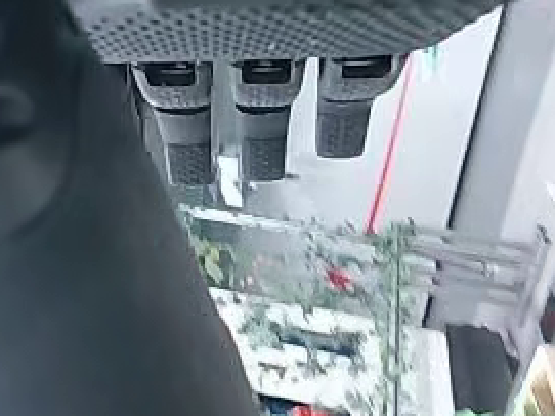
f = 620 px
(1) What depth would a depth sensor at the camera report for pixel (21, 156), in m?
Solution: 0.054 m
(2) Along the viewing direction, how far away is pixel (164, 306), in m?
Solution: 0.071 m
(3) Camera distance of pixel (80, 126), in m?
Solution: 0.059 m
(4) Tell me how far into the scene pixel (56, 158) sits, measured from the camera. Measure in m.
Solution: 0.057 m
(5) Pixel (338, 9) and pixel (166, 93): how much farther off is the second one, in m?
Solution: 0.068 m
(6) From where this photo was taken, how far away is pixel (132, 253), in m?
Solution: 0.065 m
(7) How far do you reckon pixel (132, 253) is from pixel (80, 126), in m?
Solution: 0.015 m
